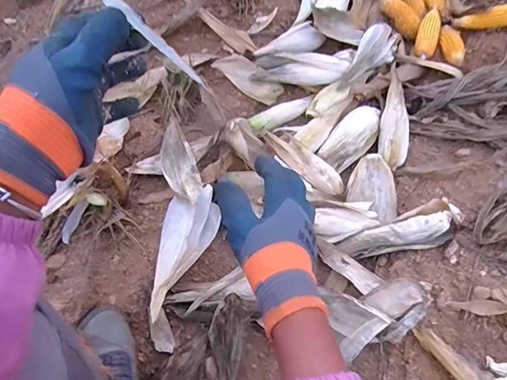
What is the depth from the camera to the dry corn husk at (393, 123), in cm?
86.2
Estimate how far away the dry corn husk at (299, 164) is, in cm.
84.1
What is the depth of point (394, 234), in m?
0.723
